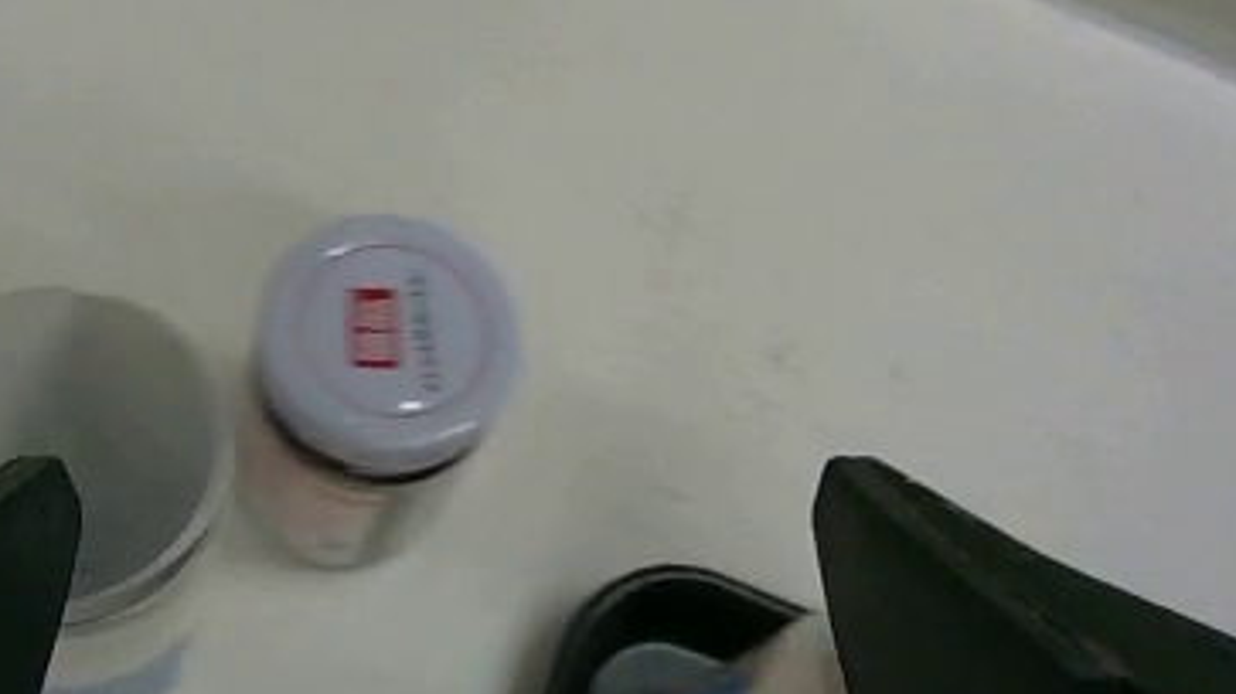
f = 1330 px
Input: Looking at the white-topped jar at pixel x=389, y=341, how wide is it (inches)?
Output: ~2.1 inches.
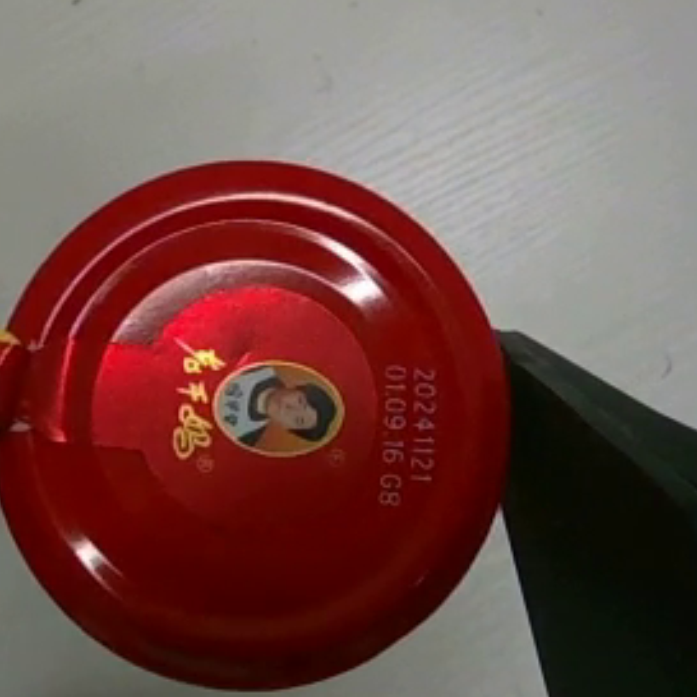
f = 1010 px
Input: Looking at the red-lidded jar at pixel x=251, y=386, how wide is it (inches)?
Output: ~2.6 inches.
